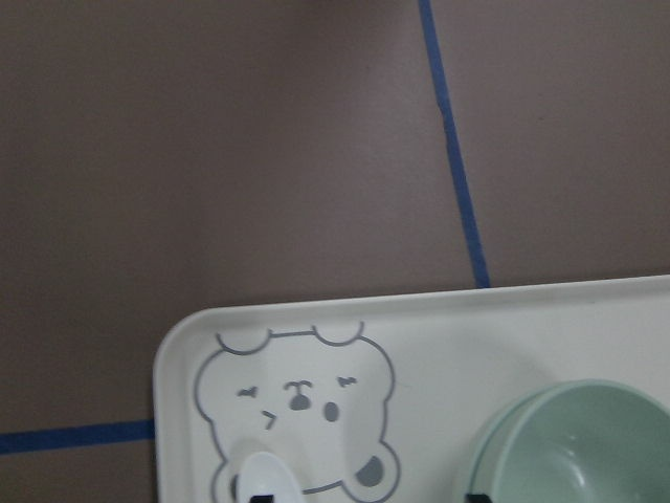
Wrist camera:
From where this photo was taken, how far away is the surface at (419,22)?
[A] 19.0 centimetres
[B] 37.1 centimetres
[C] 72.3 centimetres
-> B
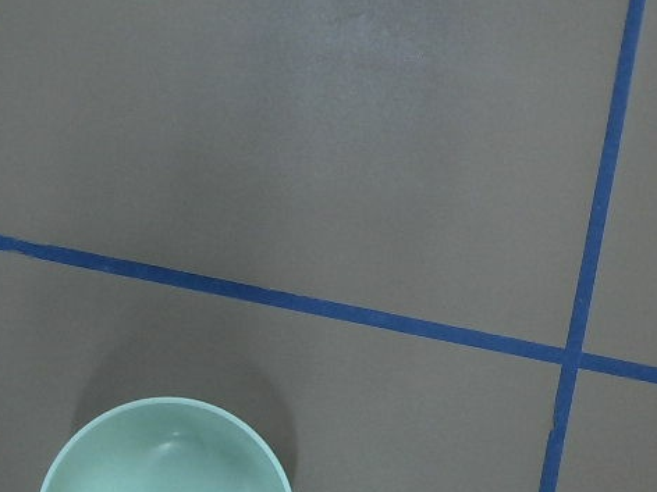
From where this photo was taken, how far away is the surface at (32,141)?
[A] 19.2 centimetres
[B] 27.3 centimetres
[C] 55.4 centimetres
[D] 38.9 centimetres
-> D
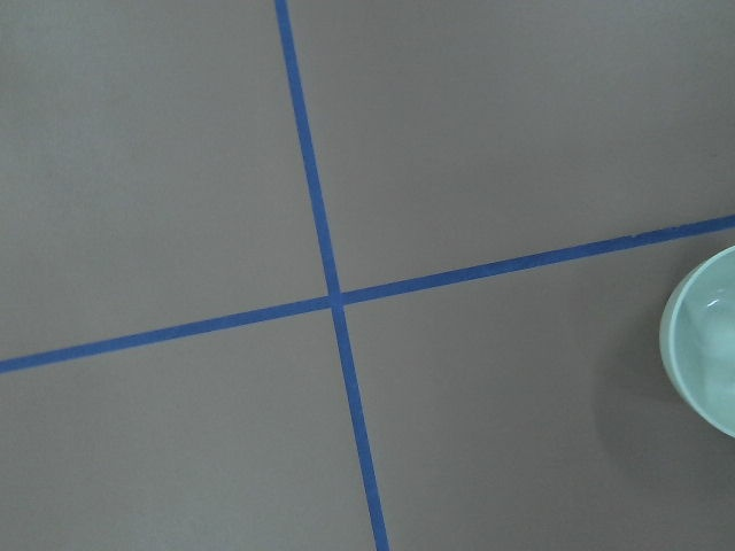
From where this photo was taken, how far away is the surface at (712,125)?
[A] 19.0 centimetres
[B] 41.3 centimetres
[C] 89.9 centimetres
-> B
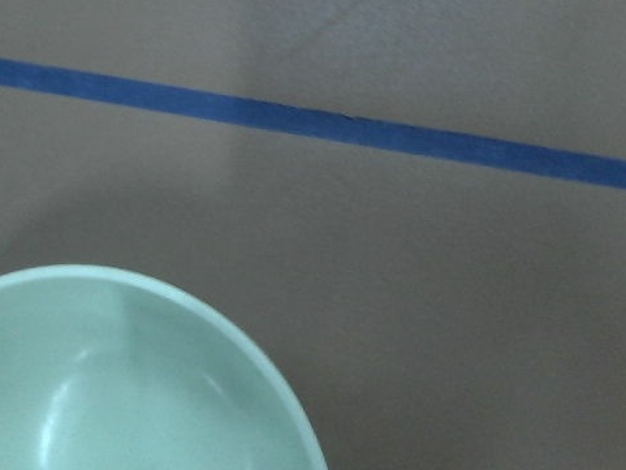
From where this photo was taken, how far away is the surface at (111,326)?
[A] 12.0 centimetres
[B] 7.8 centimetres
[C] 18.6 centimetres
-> C
